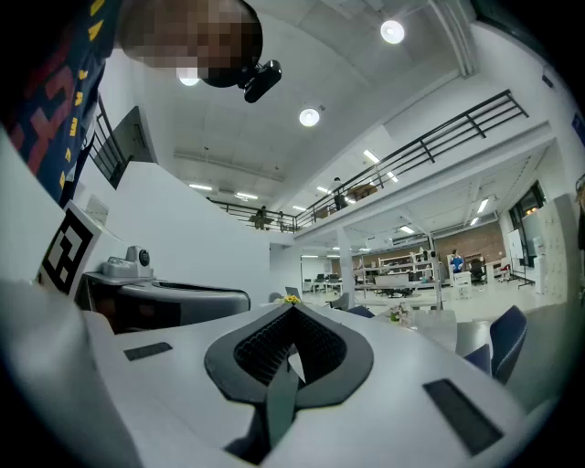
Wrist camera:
[request] Estimate the distance from the camera to point <250, 263>. I need it in metres. Just the number.
[reply] 2.98
[request] How far is it from point <333, 241> over to point <219, 198> (metres)? Just the number.
[reply] 6.64
[request] Where along the depth axis is point <333, 241>, counting from the camera (metres)? Just the number.
[reply] 6.13
[request] What is the depth value of point <235, 277> (metres)? Just the number.
[reply] 2.62
[request] point <219, 198> further than 3.1 metres from cam
[reply] yes
[request] Calculate the distance from point <235, 277> to point <250, 263>. I need it in metres. Just the number.
[reply] 0.48
[request] I'm checking: point <170, 236> further than 4 metres from the camera?
[reply] no
[request] Please compute the straight-line distance between point <243, 278> and point <244, 116>. I need it in metres. Just the number.
[reply] 4.93
